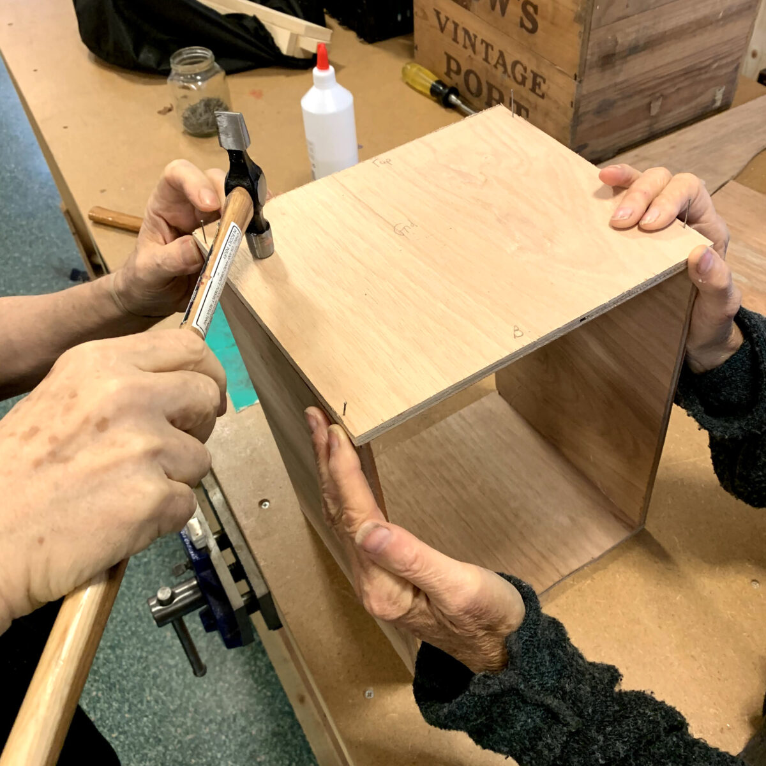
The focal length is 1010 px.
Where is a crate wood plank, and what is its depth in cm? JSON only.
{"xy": [444, 268], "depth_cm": 70.4}
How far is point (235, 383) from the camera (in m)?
0.950
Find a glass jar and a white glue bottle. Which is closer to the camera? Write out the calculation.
Glass jar: pixel (198, 89), depth ≈ 110.8 cm
White glue bottle: pixel (329, 121), depth ≈ 96.9 cm
Depths: 96.9 < 110.8
Closer to the camera: white glue bottle
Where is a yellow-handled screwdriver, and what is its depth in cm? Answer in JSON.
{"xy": [434, 87], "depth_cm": 113.0}
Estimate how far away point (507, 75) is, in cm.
103.7
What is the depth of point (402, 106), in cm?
114.7
